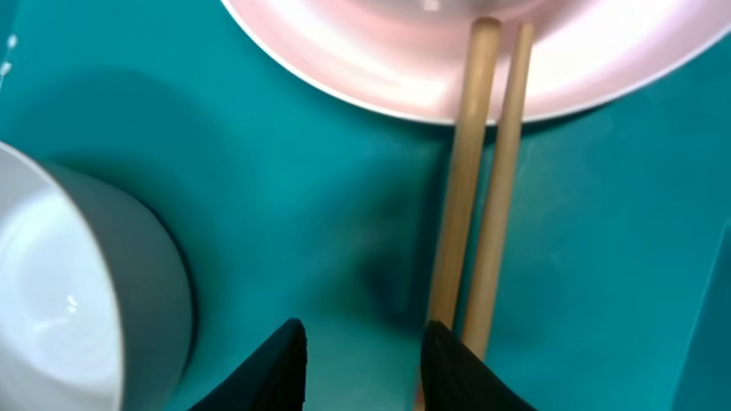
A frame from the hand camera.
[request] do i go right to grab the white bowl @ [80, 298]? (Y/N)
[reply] N
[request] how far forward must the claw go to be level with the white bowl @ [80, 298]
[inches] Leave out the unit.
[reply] 1.6
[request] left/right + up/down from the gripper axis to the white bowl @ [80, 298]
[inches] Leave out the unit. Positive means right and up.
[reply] -4.3, -0.8
